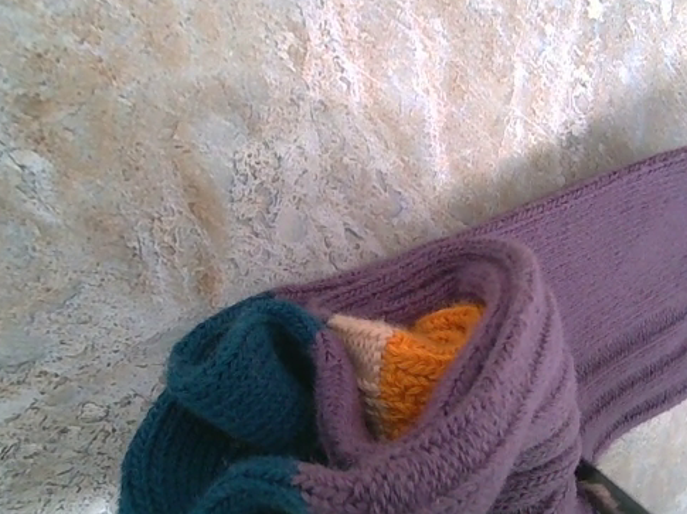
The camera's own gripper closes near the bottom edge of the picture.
What vertical correction in the tool frame aligns the tool tip with the dark purple sock located at column 452, row 375, in millimetres?
up 25mm
